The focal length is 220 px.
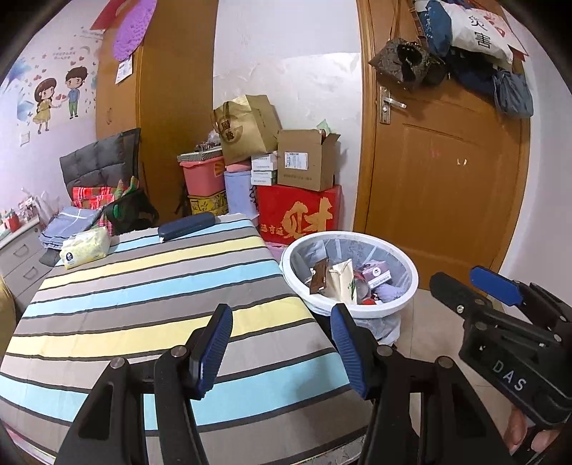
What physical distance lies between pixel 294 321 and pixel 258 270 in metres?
0.12

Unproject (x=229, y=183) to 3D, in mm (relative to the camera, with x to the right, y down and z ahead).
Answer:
(-281, -350, 1086)

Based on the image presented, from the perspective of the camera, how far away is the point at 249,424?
5.74 inches

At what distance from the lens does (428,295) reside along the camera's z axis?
3.221ft

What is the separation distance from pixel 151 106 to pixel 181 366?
3.954 feet

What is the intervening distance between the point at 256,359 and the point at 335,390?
8.7 cm

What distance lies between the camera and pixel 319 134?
781 millimetres

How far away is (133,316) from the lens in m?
0.25

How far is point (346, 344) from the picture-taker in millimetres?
87

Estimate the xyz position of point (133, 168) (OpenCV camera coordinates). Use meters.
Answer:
(-0.665, -0.364, 0.762)

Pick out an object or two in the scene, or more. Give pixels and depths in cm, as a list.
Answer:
- brown wrapper (319, 277): 30.2 cm

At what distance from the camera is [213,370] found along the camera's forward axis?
3.05 inches

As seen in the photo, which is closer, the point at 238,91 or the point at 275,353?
the point at 275,353

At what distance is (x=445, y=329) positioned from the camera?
2.535 feet

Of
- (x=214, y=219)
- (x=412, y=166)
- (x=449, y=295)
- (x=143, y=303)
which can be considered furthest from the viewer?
(x=412, y=166)

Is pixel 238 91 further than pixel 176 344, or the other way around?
pixel 238 91

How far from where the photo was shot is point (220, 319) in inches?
3.90

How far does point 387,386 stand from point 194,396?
0.07 m
